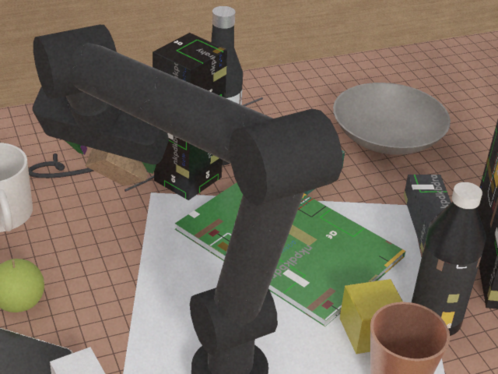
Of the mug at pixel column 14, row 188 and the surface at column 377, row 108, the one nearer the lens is the mug at pixel column 14, row 188.
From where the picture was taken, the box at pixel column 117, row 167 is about 3.8 feet away.
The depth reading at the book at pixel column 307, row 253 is 3.8 feet.
